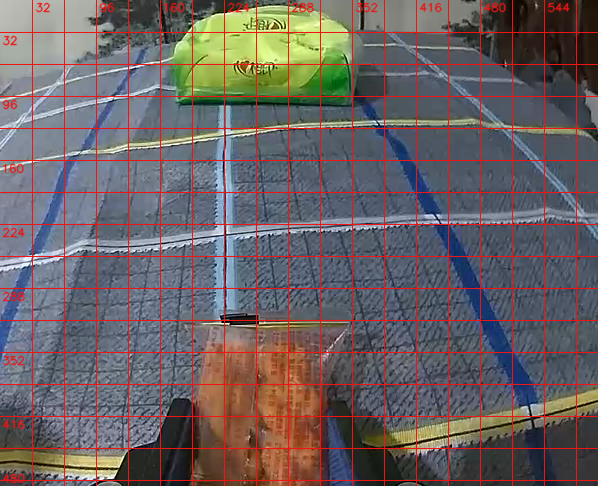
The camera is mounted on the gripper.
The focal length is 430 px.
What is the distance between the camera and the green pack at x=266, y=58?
286 millimeters.
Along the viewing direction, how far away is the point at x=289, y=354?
121 millimeters.
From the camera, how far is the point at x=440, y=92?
337 millimeters.
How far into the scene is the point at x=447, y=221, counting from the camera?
203 millimeters.
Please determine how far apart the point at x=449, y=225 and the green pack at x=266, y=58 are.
178 millimeters.
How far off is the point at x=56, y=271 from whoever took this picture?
180 millimeters.
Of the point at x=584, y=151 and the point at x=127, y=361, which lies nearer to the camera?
The point at x=127, y=361.
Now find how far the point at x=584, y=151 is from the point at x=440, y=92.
130 millimeters.
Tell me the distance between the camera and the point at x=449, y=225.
201 millimeters.
